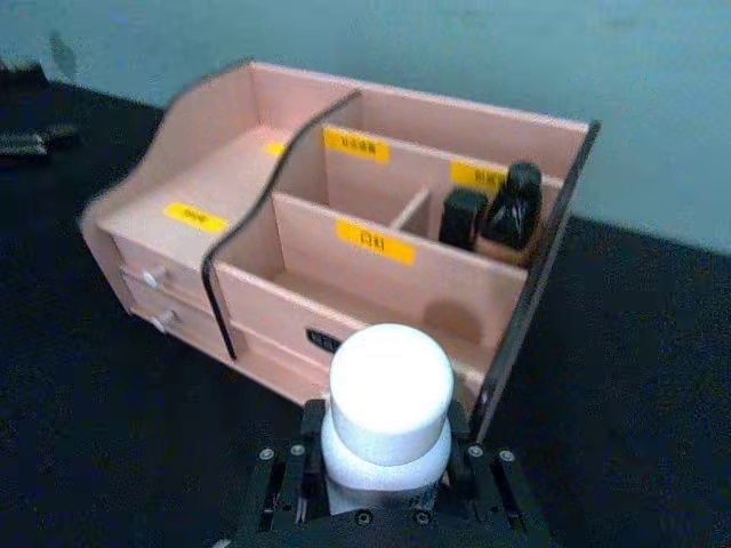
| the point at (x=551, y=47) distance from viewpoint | 364 mm. |
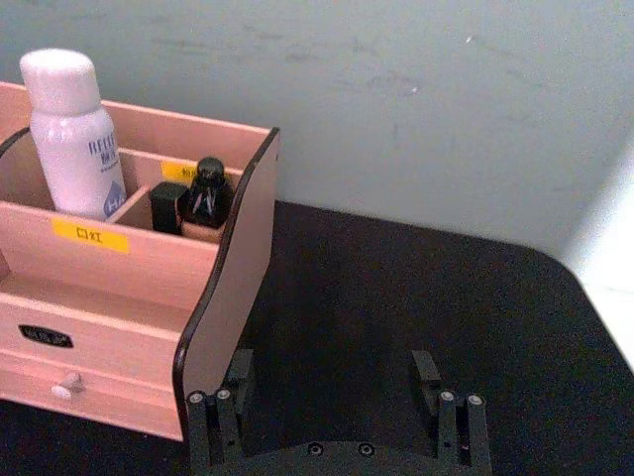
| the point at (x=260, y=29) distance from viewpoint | 378 mm. |
